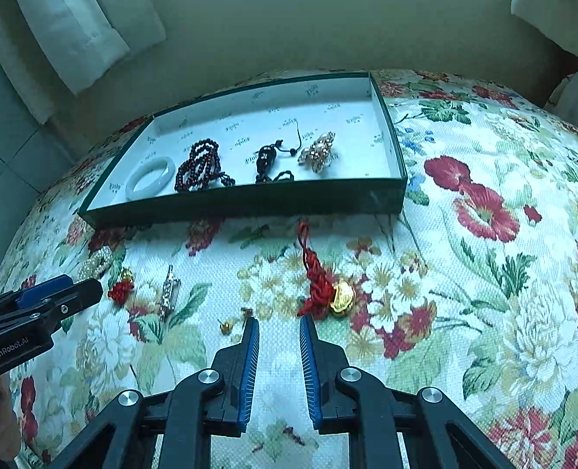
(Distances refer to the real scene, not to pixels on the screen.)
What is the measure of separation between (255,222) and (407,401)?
16.7cm

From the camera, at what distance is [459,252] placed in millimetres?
155

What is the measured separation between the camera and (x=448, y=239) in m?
0.164

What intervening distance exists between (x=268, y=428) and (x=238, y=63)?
2.029 ft

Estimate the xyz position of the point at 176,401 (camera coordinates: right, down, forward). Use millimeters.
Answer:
(-31, 46, 58)

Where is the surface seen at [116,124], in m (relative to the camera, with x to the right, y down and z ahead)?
(-0.480, -0.326, 0.597)

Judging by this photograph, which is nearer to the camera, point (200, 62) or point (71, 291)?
point (71, 291)

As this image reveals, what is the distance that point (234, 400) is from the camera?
0.214 feet

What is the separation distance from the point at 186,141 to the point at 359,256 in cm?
27.6

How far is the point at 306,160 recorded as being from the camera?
23.6cm

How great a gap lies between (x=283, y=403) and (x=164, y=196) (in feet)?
0.572

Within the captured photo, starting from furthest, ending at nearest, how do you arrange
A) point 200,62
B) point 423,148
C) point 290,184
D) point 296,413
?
1. point 200,62
2. point 423,148
3. point 290,184
4. point 296,413

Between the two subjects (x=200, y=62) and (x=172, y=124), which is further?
(x=200, y=62)

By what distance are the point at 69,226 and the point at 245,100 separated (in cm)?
31.1

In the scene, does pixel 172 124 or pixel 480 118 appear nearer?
pixel 480 118

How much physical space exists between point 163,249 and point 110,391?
129 mm

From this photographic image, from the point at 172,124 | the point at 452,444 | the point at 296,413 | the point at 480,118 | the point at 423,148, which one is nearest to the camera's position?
the point at 452,444

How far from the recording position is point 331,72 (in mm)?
409

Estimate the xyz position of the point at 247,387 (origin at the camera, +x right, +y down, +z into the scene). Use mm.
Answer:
(-13, 46, 71)

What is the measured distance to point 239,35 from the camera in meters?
0.440

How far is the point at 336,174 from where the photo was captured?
0.220 meters

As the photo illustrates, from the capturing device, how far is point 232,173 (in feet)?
0.827

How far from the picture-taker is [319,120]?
0.282 m
